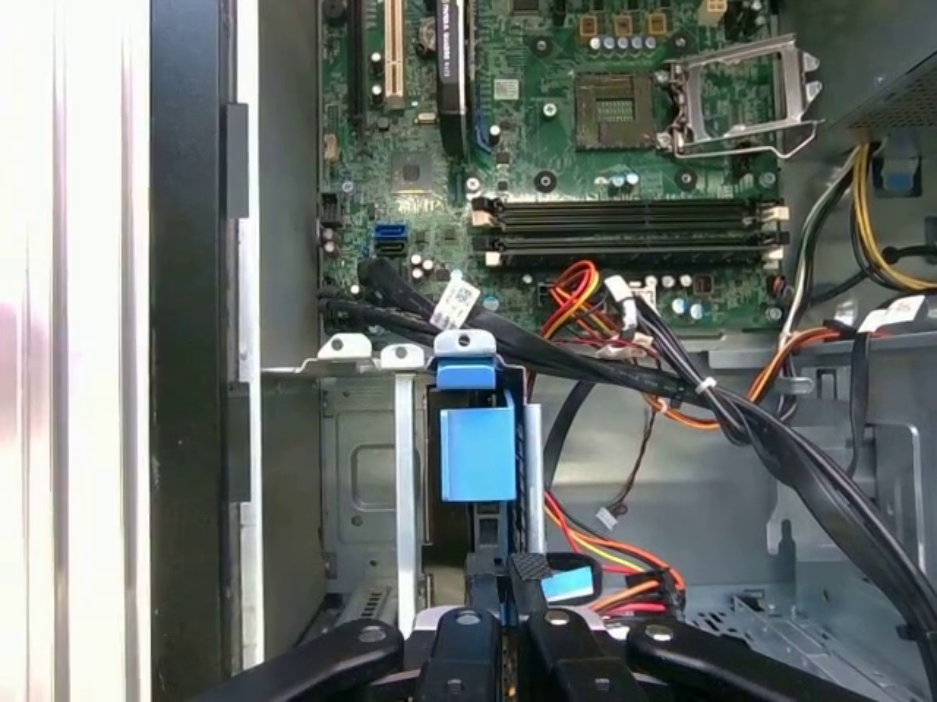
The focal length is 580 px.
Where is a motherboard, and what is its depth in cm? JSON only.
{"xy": [499, 139], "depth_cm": 30.9}
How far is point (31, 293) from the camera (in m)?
0.328
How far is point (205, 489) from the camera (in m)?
0.148
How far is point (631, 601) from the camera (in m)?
0.182
